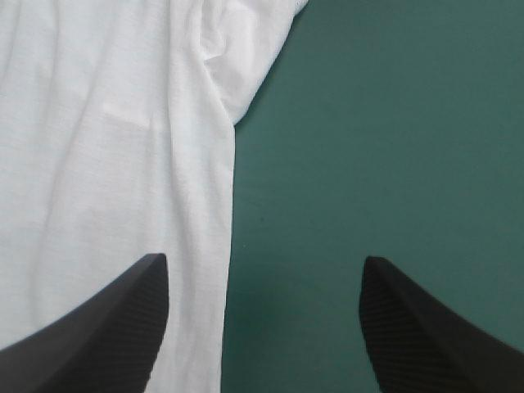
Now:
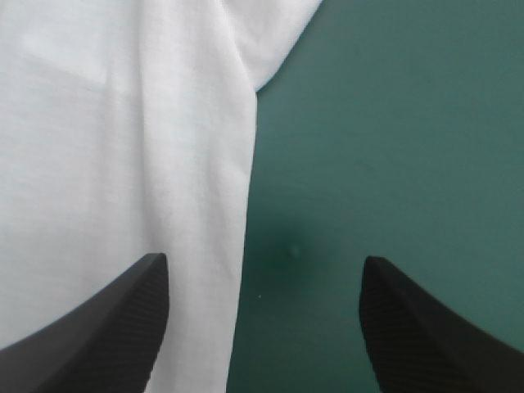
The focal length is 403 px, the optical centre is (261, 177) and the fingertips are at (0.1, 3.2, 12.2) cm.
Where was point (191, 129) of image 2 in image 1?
[198, 147]
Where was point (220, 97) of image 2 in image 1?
[213, 128]
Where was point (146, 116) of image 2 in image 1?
[173, 141]
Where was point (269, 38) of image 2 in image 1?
[239, 95]
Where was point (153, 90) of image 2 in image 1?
[176, 127]
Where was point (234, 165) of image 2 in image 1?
[223, 166]
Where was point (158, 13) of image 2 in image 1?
[178, 87]
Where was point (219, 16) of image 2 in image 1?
[210, 86]
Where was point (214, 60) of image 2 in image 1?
[209, 109]
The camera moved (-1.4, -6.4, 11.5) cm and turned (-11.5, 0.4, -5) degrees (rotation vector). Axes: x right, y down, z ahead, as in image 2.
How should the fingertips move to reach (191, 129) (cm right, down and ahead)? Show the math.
In image 1: (198, 147)
Lens distortion: small
Without the rotation = (198, 147) rotated by (11.5, -0.4, 5) degrees = (199, 57)
Disparity in y = 57 - 129 = -72 px
Pixels from centre = 57 - 177 = -120 px
Depth = (focal length * move down - pixels from centre * move ahead) / disparity = (403 * (-6.4) - (-120) * 11.5) / (-72) = (-2579.2 - (-1380)) / (-72) = -1199.2 / (-72) = 16.7 cm
Right of the camera = (x - centre x) * depth / focal length = (191 - 261) * 16.7 / 403 = -2.9 cm
Down from the camera = (y - centre y) * depth / focal length = (129 - 177) * 16.7 / 403 = -2.0 cm
From the fingertips = (right, down, depth) - fingertips = (-2.9, -2.0, 16.7) - (0.1, 3.2, 12.2) = (-3.0, -5.2, 4.5) cm
Between the fingers? no
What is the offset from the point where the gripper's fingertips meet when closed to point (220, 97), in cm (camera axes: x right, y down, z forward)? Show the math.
In image 1: (213, 128)
Lens distortion: small
Without the rotation = (213, 128) rotated by (11.5, -0.4, 5) degrees = (216, 38)
Disparity in y = 38 - 97 = -59 px
Pixels from centre = 38 - 177 = -139 px
Depth = (focal length * move down - pixels from centre * move ahead) / disparity = (403 * (-6.4) - (-139) * 11.5) / (-59) = (-2579.2 - (-1598.5)) / (-59) = -980.7 / (-59) = 16.6 cm
Right of the camera = (x - centre x) * depth / focal length = (220 - 261) * 16.6 / 403 = -1.7 cm
Down from the camera = (y - centre y) * depth / focal length = (97 - 177) * 16.6 / 403 = -3.3 cm
From the fingertips = (right, down, depth) - fingertips = (-1.7, -3.3, 16.6) - (0.1, 3.2, 12.2) = (-1.8, -6.5, 4.4) cm
Between the fingers? no
